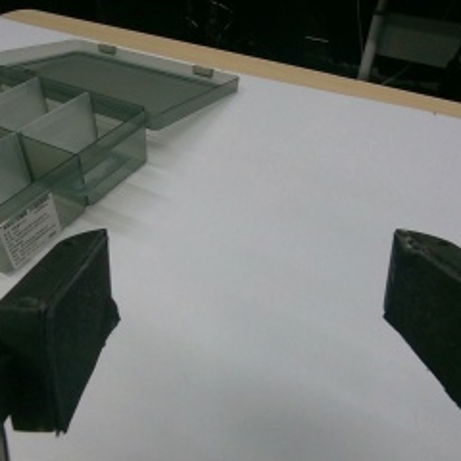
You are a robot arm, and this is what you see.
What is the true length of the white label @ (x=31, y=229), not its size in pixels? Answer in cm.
3.3 centimeters
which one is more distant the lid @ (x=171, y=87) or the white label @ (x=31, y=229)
the lid
